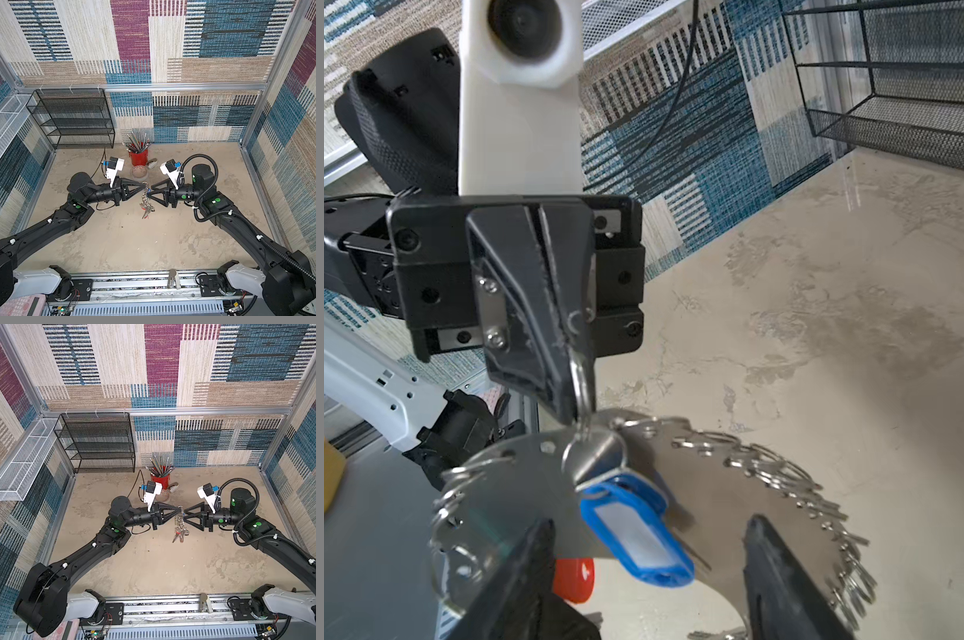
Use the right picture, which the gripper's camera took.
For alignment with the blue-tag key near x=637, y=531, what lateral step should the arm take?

2 mm left

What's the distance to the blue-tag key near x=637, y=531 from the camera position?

99 mm

